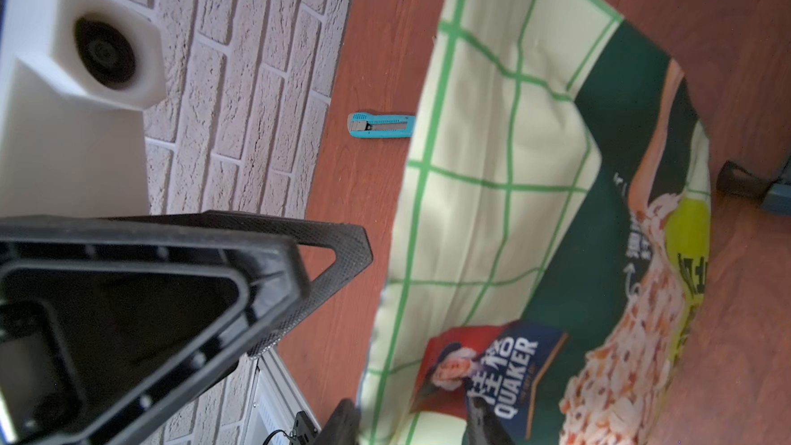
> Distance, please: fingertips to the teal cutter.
The gap between the jaw tips and the teal cutter is about 40.5cm.
